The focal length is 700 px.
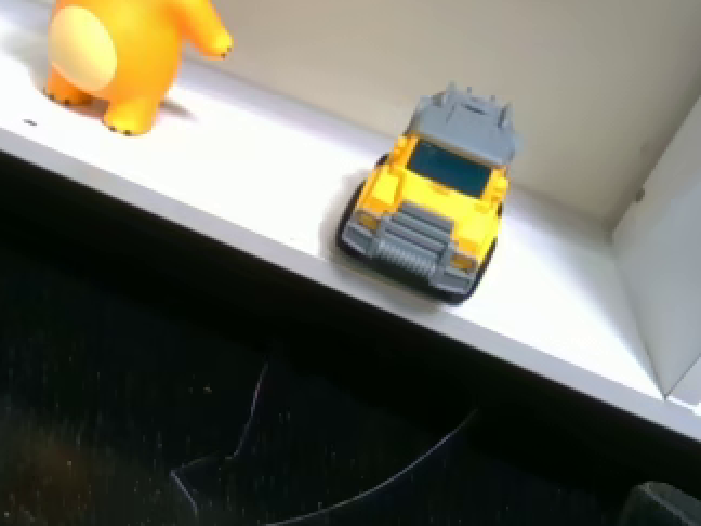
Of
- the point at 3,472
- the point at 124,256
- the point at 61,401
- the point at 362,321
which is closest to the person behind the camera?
the point at 3,472

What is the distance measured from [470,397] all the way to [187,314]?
17.6 centimetres

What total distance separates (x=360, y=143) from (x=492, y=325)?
175mm

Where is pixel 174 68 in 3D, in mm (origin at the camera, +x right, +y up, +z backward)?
(-88, 96, -345)

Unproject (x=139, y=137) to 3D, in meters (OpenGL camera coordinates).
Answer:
(-0.106, 0.063, -0.346)

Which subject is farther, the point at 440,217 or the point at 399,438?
the point at 399,438

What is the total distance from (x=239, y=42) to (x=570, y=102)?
21.1 centimetres

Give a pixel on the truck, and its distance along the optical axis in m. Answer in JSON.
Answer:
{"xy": [433, 195], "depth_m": 0.289}

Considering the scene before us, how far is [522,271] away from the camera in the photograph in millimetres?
376

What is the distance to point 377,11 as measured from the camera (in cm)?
44.9

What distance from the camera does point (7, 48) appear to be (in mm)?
385

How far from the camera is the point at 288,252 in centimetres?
31.0

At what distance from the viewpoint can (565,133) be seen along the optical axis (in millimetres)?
466

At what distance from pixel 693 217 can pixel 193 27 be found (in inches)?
10.18

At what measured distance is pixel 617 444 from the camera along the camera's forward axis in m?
0.44

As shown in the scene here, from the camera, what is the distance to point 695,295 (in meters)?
0.33

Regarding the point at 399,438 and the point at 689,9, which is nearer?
the point at 399,438

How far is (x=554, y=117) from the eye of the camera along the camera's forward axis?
1.518ft
